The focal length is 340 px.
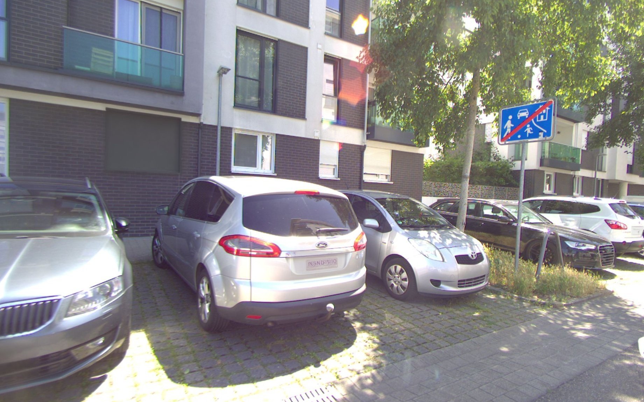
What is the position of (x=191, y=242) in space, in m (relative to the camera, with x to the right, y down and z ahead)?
(-1.49, 0.45, 3.94)

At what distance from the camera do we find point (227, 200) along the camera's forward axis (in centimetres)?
345

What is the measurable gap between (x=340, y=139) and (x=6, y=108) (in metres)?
8.93

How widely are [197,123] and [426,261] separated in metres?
7.37

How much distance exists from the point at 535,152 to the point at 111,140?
2045 cm

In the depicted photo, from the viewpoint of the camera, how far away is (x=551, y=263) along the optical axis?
6.30m

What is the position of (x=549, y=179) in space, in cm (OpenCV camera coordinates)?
(1374, -122, 2084)

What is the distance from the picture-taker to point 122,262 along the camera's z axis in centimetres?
604

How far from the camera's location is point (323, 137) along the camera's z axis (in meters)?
11.9

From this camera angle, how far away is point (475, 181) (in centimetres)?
1828

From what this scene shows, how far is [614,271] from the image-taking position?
7560 millimetres

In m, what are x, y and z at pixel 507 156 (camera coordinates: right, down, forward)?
(10.82, -2.53, 20.21)

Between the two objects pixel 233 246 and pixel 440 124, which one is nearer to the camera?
pixel 233 246

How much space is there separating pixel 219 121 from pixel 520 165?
1747cm

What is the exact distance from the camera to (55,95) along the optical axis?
790cm

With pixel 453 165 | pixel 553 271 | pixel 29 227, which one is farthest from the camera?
pixel 453 165

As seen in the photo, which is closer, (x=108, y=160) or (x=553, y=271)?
(x=553, y=271)

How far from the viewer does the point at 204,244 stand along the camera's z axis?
362 cm

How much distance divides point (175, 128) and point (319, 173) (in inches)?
191

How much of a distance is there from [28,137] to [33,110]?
23.4 inches

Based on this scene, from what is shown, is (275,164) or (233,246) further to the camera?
(275,164)

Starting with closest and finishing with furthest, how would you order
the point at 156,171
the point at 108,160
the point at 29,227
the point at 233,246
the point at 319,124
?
the point at 233,246
the point at 29,227
the point at 108,160
the point at 156,171
the point at 319,124

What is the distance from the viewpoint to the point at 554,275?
6.04 metres
